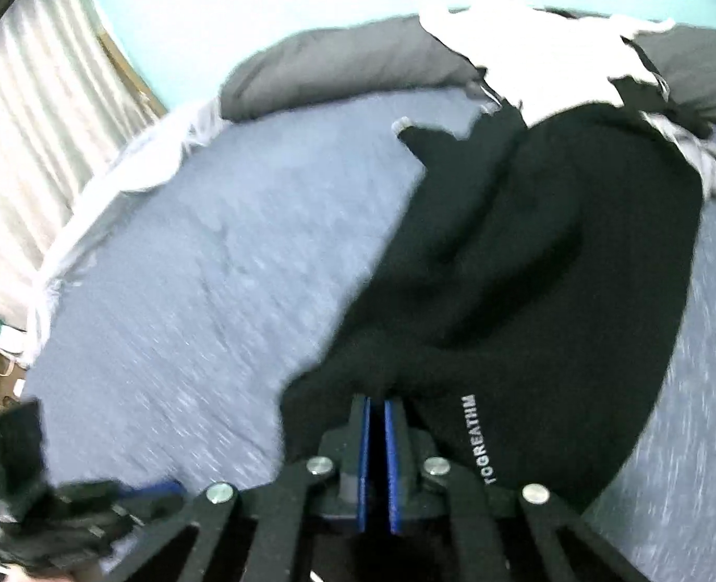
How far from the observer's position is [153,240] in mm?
574

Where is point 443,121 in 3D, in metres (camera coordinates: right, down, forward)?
(0.132, -0.276, 0.453)

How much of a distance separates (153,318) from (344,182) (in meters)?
0.325

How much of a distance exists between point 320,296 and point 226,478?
0.182 m

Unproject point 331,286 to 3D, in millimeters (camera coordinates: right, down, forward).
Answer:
(-24, -4, 295)

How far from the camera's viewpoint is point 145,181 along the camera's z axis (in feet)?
2.779

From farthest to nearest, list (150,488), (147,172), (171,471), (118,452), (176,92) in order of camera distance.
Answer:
1. (176,92)
2. (147,172)
3. (118,452)
4. (171,471)
5. (150,488)

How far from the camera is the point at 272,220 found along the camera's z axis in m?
0.415

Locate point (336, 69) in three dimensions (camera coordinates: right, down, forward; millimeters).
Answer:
(-59, -529, 626)

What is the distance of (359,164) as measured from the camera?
16.99 inches

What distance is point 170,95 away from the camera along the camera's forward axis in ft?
4.208

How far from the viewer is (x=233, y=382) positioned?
0.867 ft

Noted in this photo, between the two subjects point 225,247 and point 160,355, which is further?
point 225,247

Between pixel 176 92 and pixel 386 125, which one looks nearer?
pixel 386 125

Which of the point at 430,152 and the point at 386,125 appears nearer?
the point at 430,152

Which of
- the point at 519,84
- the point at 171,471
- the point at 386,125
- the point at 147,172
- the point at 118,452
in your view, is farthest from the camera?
the point at 147,172

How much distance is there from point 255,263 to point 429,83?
1.696 feet

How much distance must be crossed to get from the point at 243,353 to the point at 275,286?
0.078 m

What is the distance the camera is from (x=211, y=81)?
1.137 m

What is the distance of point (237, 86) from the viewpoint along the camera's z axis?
0.807 meters

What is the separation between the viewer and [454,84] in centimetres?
53.3

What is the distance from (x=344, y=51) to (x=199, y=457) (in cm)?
81.9

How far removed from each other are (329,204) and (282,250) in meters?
0.084
